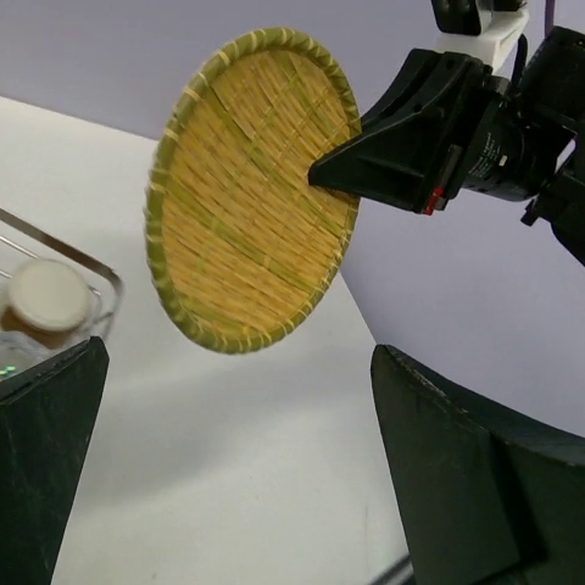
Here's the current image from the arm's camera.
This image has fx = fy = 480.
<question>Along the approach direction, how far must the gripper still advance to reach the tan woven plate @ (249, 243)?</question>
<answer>11.7 cm</answer>
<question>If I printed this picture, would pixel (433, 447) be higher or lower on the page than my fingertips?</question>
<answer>lower</answer>
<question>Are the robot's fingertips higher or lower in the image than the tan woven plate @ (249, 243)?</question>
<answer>lower</answer>
